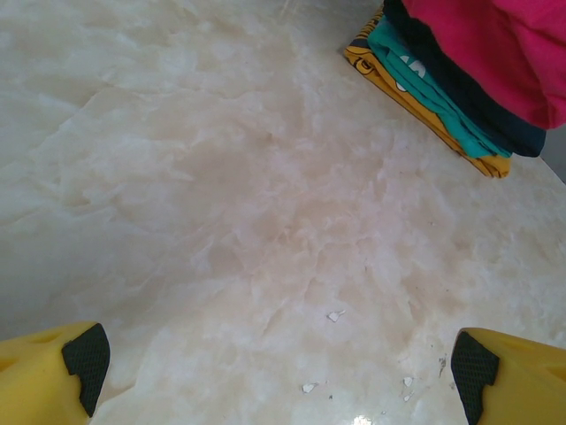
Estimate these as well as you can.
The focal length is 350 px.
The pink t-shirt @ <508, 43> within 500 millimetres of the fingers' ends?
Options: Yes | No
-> Yes
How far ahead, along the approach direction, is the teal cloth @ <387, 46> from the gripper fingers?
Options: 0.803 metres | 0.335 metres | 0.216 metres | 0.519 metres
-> 0.335 metres
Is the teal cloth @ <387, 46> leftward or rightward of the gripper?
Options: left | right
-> right
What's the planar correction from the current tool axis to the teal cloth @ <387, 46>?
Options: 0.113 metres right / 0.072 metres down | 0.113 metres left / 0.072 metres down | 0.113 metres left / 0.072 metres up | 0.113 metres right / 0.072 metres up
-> 0.113 metres right / 0.072 metres up
